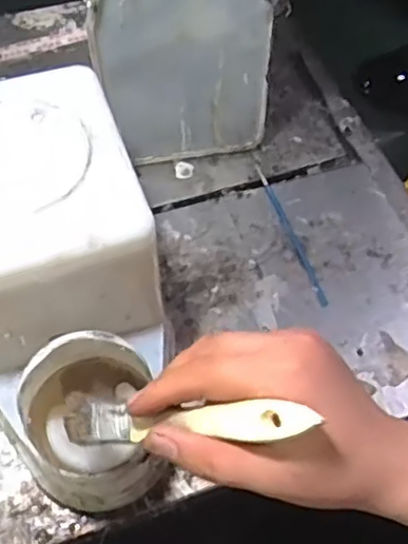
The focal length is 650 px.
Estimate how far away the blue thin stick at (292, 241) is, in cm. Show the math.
Edges: (254, 160), (327, 305)
Actual span across the line of sight ≈ 14.0 cm
Span in pixels = sqrt((327 - 254)^2 + (305 - 160)^2) = 162 px
Distance = focal length * actual span / span in pixels = 650 * 14.0 / 162 = 56.2 cm
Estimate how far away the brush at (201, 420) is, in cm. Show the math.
Edges: (64, 420), (323, 420)
Actual span across the line of sight ≈ 12.9 cm
Span in pixels = 323 - 64 = 259 px
Distance = focal length * actual span / span in pixels = 650 * 12.9 / 259 = 32.4 cm
